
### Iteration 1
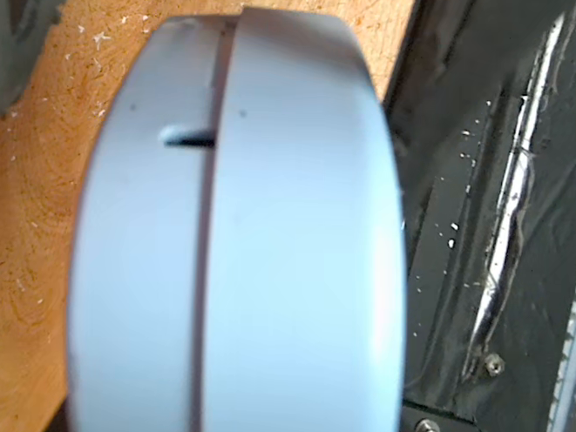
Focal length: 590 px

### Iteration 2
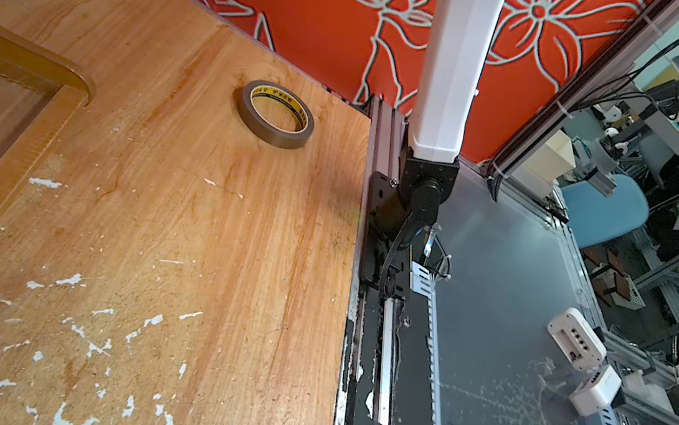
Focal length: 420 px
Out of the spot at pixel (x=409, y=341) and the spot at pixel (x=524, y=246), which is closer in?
the spot at pixel (x=409, y=341)
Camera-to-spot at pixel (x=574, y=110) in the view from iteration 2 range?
28.8 inches
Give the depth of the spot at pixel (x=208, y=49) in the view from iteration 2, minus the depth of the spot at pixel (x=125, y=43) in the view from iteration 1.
13.0 inches
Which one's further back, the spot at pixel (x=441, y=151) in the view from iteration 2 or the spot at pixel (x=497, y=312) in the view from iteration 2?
the spot at pixel (x=497, y=312) in the view from iteration 2
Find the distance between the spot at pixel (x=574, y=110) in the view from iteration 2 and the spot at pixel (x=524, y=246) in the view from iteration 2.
9.9 inches
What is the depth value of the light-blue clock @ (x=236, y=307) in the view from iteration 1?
2.8 inches
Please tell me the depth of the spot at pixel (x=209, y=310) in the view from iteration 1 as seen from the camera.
2.8 inches
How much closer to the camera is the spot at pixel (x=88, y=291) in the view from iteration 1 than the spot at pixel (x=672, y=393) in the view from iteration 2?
26.1 inches
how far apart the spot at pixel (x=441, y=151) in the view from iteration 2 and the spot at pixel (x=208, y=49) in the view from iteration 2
14.1 inches
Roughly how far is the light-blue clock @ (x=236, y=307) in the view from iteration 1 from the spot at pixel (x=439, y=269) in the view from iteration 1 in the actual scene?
11.1 inches
